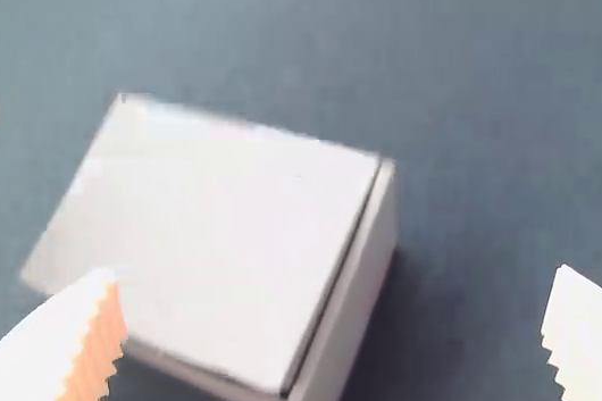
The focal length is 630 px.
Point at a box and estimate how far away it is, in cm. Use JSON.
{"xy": [247, 235], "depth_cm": 30.9}
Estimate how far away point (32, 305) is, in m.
0.408
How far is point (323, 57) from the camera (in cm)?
47.7
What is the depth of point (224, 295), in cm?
29.4
